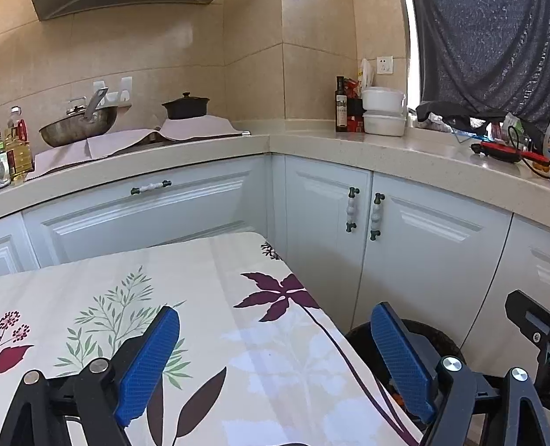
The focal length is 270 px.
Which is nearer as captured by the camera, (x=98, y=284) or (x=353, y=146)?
(x=98, y=284)

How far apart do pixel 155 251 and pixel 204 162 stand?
36.2cm

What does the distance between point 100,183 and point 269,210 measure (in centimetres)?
58.1

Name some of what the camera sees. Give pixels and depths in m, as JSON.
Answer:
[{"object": "table", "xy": [95, 285], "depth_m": 0.382}]

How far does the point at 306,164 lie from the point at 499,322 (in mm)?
664

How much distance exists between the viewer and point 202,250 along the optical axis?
0.500m

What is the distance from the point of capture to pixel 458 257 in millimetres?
470

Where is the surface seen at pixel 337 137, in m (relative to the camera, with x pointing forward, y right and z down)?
(0.731, 0.177, -0.246)

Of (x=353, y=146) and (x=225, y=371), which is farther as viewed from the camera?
(x=353, y=146)

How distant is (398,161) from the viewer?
1.690ft

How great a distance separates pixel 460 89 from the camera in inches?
31.51

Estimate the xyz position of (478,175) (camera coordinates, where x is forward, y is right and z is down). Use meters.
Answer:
(0.375, 0.360, -0.089)

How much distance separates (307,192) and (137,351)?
2.516 ft

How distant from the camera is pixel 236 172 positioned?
85.5 cm

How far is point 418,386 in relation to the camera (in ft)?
0.216

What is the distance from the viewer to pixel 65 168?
56.1 centimetres

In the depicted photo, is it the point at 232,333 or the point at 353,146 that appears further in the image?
the point at 353,146

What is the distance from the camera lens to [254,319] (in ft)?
1.056
